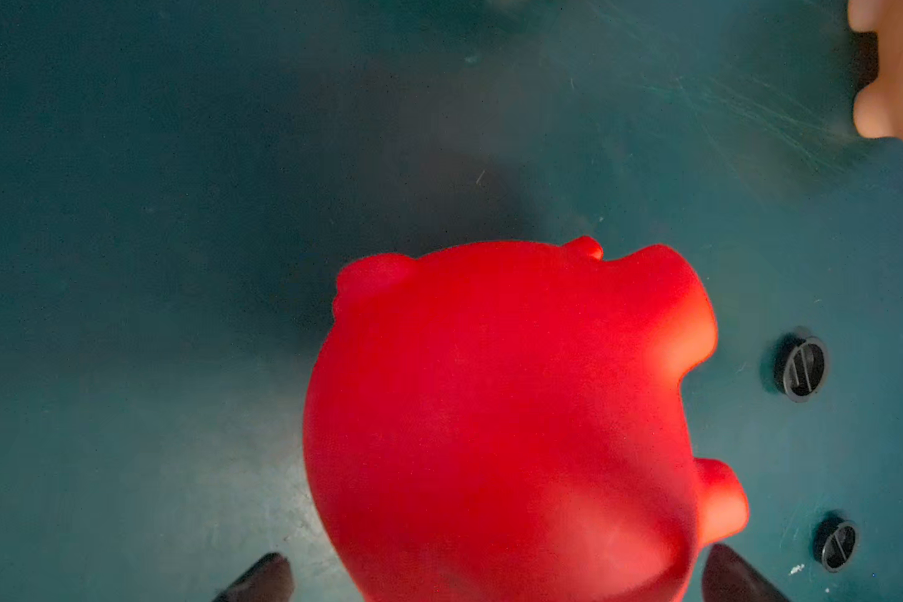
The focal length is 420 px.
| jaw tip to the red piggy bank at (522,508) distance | 25 millimeters. |
